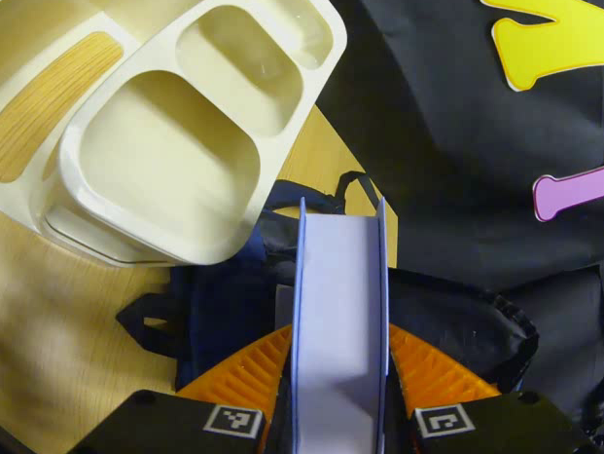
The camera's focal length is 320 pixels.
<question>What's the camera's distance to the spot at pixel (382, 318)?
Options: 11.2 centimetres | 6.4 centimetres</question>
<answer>11.2 centimetres</answer>
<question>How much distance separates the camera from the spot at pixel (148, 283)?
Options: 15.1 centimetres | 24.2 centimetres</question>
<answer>24.2 centimetres</answer>
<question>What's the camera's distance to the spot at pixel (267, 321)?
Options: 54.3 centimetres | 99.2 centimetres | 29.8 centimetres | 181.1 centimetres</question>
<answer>29.8 centimetres</answer>
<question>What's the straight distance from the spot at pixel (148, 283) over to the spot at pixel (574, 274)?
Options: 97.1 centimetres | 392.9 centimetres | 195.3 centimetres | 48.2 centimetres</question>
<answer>97.1 centimetres</answer>
